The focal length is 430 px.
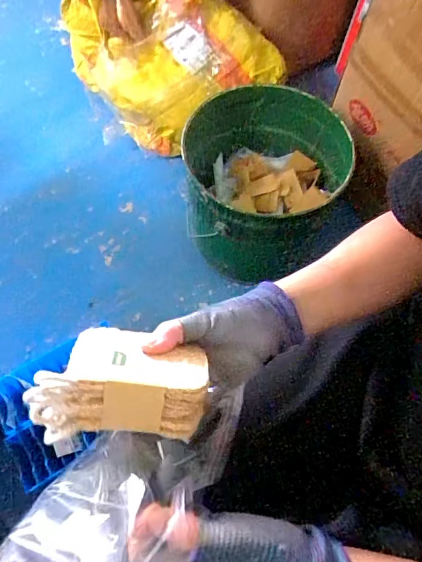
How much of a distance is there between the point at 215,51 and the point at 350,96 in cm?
30.3

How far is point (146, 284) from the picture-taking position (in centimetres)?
94.6

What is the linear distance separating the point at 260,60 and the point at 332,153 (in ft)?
0.86

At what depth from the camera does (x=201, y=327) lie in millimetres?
347

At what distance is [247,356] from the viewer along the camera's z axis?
0.37 metres

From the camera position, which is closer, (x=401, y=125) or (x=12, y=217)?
(x=401, y=125)

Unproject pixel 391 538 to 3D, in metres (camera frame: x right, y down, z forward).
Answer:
(0.157, 0.225, 0.372)

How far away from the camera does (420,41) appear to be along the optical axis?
0.63 metres

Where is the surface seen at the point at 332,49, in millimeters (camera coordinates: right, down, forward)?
(338, -646, 1189)

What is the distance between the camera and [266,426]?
0.42 m

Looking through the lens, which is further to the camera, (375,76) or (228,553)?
(375,76)

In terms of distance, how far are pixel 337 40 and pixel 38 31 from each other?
34.08 inches

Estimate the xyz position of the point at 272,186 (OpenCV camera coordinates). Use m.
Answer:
(0.121, -0.188, 0.843)

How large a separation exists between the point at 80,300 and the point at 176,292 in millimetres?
209

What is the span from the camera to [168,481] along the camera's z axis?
11.81 inches

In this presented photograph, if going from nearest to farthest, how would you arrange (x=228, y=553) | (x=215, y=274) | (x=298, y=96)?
(x=228, y=553) < (x=298, y=96) < (x=215, y=274)

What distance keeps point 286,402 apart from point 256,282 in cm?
51.3

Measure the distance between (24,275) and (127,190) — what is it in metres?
0.31

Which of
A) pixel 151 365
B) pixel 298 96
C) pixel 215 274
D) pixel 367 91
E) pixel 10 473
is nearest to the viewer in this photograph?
pixel 151 365

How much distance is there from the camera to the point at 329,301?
0.39m

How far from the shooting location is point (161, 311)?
0.92m

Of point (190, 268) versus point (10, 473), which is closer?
point (10, 473)

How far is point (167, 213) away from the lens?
101.3 centimetres
